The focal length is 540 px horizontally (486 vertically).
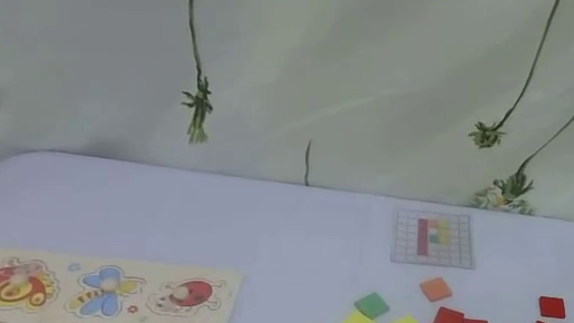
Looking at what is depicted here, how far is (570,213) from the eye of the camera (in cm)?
59.3

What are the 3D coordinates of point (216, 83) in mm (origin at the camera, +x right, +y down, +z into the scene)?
(-65, -84, 605)

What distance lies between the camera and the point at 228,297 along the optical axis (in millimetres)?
521

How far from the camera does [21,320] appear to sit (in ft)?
1.68

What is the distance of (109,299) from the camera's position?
1.721 ft

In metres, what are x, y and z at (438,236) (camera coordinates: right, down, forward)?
(0.166, 0.090, 0.584)

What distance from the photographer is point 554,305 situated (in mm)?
491

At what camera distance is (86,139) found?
2.242ft

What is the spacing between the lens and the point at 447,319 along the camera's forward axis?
1.605 ft

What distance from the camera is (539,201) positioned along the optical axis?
596 mm

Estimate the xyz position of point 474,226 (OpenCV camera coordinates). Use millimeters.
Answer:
(213, 80, 595)

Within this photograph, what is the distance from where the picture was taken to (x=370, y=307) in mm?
504
